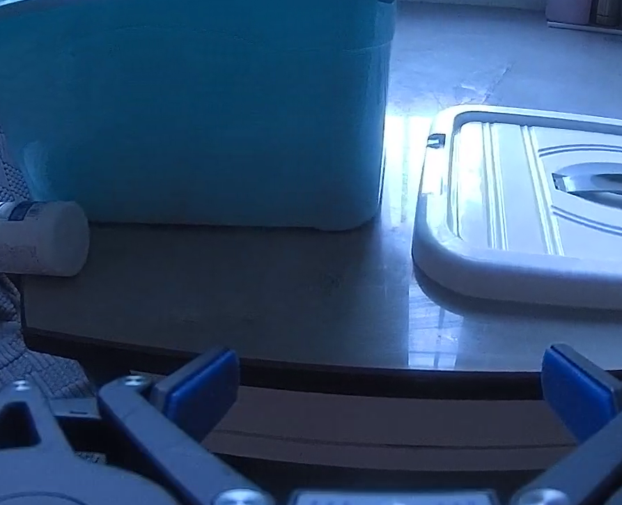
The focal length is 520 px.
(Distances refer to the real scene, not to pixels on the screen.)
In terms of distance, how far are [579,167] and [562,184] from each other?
0.03m

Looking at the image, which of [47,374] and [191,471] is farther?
[47,374]

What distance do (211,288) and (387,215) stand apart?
0.13m

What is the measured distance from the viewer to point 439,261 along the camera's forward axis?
28.2cm

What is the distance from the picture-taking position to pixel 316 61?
250mm

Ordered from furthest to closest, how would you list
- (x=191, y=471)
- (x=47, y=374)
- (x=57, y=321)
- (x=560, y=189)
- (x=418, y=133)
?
(x=47, y=374)
(x=418, y=133)
(x=560, y=189)
(x=57, y=321)
(x=191, y=471)

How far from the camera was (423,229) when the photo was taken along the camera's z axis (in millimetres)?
299

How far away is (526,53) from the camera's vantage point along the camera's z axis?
614 millimetres

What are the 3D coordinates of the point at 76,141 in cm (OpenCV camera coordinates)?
(-15.3, -6.9, 30.7)

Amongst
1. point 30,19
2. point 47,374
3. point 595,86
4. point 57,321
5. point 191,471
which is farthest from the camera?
point 47,374

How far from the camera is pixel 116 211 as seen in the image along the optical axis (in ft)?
1.13

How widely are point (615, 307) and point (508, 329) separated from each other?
0.218 feet

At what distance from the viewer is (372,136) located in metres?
0.29

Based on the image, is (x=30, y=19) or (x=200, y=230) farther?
(x=200, y=230)

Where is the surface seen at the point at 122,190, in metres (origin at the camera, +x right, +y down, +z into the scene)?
(-0.126, -0.040, 0.330)

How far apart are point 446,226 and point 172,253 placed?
0.568 feet

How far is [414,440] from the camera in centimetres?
26.7

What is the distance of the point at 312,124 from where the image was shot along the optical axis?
0.28 m

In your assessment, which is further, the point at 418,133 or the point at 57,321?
the point at 418,133

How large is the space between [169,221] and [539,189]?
25.4cm

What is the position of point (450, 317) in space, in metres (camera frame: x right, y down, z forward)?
(0.073, 0.035, 0.265)

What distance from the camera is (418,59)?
1.971ft

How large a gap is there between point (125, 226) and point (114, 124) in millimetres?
87
